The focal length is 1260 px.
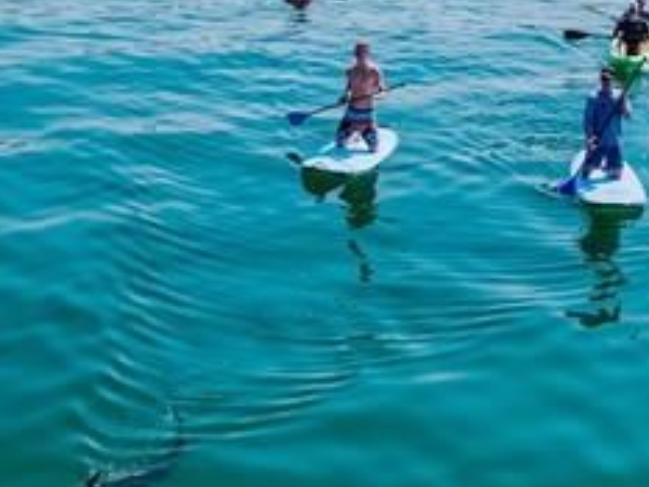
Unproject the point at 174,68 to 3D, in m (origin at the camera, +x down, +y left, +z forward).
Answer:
(-3.85, 3.30, 27.40)

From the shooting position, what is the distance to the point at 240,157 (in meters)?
21.4

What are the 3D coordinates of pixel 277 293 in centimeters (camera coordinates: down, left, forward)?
(62, 60, 1575)

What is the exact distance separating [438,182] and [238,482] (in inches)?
390

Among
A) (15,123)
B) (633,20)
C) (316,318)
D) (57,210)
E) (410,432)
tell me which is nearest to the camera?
(410,432)

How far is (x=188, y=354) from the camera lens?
14.0 m

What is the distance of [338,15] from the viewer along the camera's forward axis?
1357 inches

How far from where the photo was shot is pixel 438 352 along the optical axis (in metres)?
14.6

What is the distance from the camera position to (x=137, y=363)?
13.8m

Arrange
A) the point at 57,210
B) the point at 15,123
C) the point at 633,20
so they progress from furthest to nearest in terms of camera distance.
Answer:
the point at 633,20, the point at 15,123, the point at 57,210

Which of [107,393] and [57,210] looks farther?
[57,210]

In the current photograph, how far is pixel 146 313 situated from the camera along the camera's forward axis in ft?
49.3

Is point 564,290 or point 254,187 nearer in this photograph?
point 564,290

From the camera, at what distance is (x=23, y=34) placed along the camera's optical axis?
3000 cm

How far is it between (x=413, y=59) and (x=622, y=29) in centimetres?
487

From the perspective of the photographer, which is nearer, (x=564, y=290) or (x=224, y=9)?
(x=564, y=290)

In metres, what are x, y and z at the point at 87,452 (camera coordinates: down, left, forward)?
(1.98, 2.25, 11.95)

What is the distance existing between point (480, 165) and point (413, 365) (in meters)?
8.09

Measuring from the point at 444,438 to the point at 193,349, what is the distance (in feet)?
9.94

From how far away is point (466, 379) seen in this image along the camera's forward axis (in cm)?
1397

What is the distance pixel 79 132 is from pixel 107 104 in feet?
6.48

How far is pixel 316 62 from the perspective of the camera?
2885cm

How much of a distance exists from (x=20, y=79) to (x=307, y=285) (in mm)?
12035
